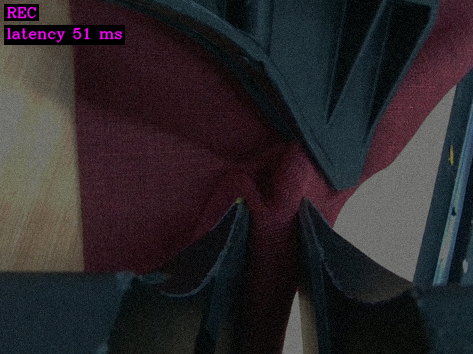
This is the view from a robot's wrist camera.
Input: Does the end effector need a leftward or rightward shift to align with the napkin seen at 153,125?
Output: Left.
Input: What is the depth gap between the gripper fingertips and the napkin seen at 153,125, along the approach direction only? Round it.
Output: 3 centimetres from the fingertips.
